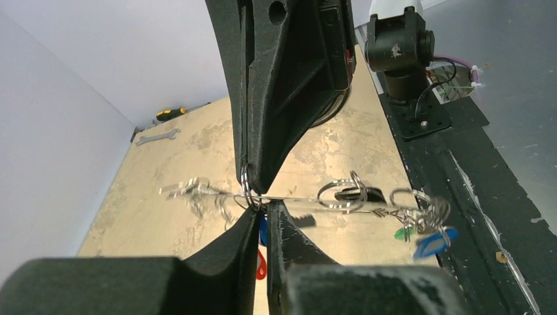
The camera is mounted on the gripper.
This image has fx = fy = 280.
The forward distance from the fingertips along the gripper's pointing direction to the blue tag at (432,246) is 0.062 m.
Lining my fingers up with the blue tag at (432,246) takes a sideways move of 0.184 m right.
